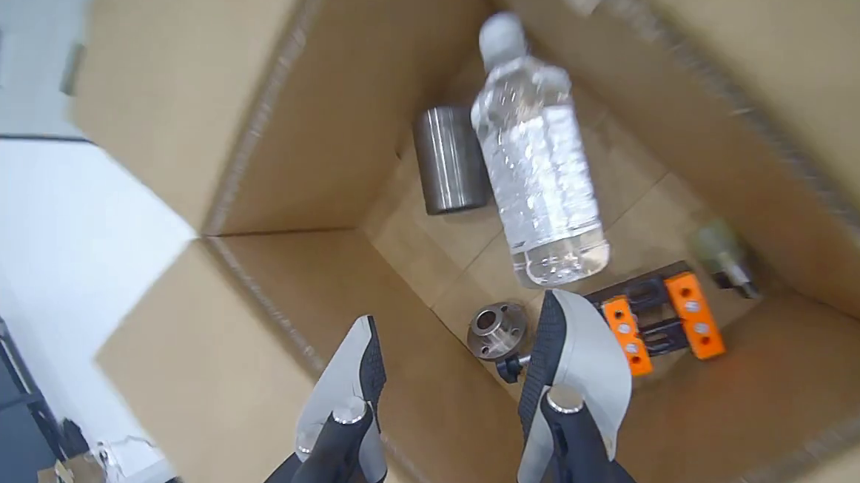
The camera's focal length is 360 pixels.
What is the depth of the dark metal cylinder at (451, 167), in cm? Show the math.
Real size ≈ 7.7 cm
Opposite edges: (440, 106), (460, 211)
Apparent size = √((460 - 440)² + (211 - 106)²) = 107 px
Depth = focal length × real size / apparent size = 360 × 7.7 / 107 = 25.9 cm
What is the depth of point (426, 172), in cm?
27.2
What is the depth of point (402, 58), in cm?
23.3
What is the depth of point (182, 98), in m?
0.196
